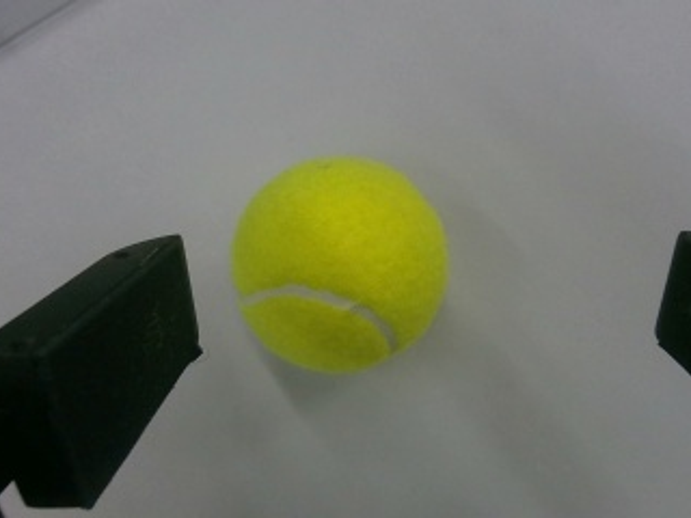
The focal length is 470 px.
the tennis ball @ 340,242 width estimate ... 6 cm
